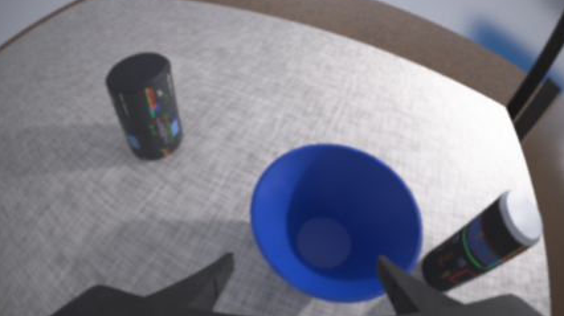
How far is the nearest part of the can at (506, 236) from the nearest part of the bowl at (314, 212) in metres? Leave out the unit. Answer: 0.04
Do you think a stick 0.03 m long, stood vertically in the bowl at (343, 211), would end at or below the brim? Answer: Yep
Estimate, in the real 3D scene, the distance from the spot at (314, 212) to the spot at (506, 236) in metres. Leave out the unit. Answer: 0.18
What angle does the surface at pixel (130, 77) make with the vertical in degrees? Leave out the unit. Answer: 90
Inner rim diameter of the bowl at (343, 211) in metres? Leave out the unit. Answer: 0.14
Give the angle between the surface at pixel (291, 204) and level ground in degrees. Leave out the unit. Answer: 57
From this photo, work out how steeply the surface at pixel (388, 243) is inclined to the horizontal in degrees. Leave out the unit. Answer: 57
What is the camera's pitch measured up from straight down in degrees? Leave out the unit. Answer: 40
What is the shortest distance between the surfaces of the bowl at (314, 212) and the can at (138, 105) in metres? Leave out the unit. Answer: 0.13
